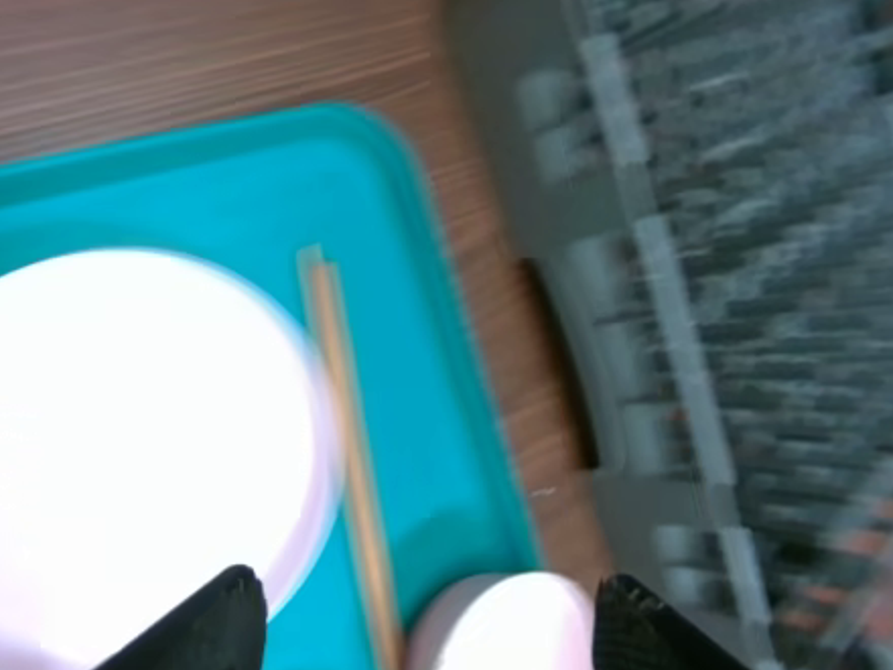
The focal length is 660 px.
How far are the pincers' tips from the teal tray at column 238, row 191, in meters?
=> 0.275 meters from the fingertips.
